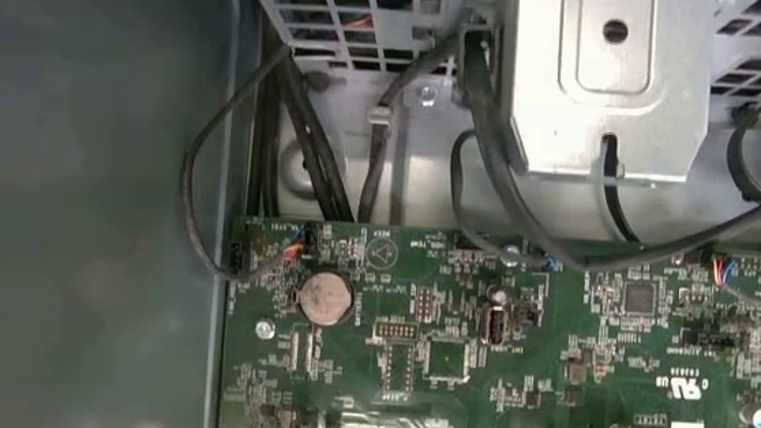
the round silver coin battery near column 326, row 295 real width:
2 cm
the grey metal drive cage near column 615, row 52 depth (from camera):
13 cm
